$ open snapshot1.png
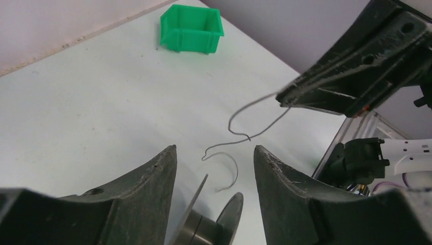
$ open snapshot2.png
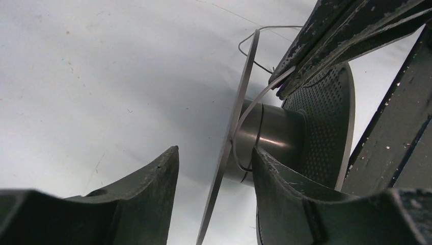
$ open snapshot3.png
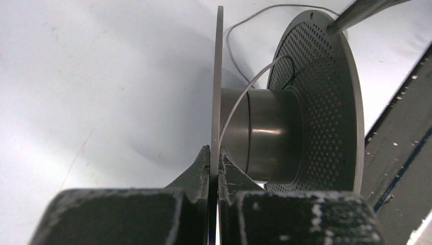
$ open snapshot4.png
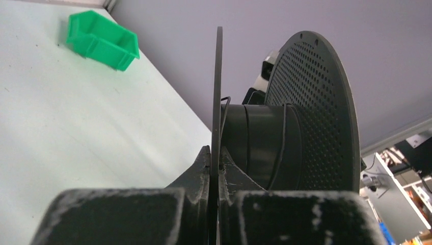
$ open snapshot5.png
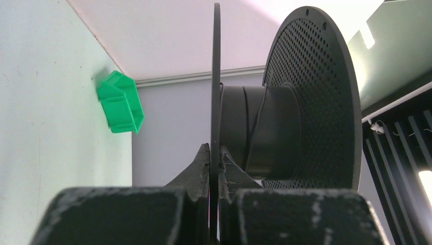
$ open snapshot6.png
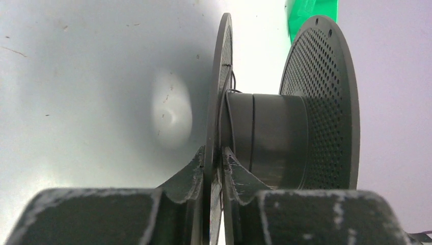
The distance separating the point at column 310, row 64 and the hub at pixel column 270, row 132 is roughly 62 mm.
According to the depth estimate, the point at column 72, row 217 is 32 mm from the camera.
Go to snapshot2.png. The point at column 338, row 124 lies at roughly 133 mm from the camera.
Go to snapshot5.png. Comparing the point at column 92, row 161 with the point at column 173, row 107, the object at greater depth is the point at column 173, row 107.
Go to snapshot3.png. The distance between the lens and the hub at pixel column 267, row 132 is 156 mm.
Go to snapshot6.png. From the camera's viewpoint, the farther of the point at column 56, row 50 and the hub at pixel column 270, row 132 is the hub at pixel column 270, row 132.
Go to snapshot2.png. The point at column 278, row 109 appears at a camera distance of 192 mm.
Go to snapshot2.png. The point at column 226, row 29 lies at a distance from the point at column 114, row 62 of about 173 mm.
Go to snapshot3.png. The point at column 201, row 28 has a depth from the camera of 287 mm.
